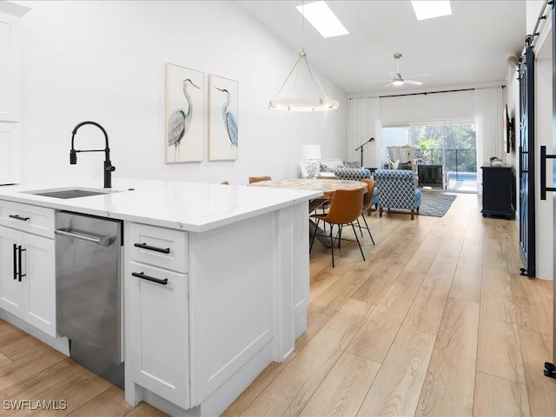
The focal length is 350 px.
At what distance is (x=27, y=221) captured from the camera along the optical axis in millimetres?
1874

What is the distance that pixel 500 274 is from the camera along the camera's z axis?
3.22 meters

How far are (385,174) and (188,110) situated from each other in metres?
3.49

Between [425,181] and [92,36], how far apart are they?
8815mm

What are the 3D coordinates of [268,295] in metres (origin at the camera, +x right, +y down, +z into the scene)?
(-0.05, 0.44, 1.78)

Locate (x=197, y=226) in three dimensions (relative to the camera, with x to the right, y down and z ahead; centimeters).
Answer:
(-27, 6, 119)

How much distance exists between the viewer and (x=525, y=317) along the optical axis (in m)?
2.35

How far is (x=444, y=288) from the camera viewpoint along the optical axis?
2.90 meters

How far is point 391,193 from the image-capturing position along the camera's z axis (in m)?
6.12

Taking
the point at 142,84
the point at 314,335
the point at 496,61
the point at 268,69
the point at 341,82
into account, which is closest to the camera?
the point at 314,335

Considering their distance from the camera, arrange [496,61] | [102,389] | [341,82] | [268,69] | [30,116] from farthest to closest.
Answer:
[341,82]
[496,61]
[268,69]
[30,116]
[102,389]

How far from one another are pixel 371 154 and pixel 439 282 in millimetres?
7719

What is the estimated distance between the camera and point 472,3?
5.23 metres

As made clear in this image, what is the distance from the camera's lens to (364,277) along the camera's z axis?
3.20 meters

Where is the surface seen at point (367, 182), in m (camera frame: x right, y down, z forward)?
(1.12, -0.32, 4.41)

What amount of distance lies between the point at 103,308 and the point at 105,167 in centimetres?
115

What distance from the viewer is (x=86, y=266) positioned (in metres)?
1.59

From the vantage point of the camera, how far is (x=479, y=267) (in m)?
3.44

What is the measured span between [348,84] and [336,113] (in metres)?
0.82

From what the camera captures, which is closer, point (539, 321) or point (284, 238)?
point (284, 238)

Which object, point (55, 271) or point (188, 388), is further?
point (55, 271)

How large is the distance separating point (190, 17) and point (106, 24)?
1.34m

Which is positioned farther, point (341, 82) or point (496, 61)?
point (341, 82)
